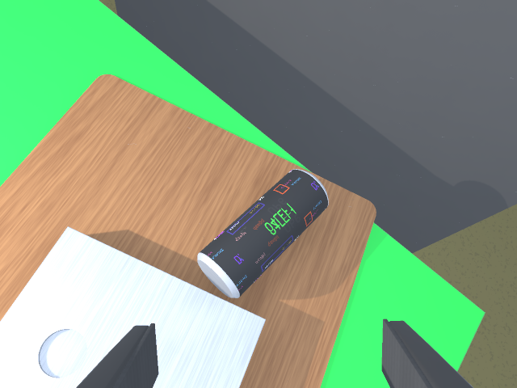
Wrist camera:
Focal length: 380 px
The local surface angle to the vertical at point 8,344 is 90 deg.
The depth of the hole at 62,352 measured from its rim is 0.3 cm.
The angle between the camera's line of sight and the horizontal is 64 deg.
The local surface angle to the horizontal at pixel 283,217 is 11 deg.
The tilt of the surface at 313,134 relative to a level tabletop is 90 deg.
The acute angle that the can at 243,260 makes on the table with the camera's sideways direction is 46 deg.
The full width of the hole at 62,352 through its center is 3.4 cm.
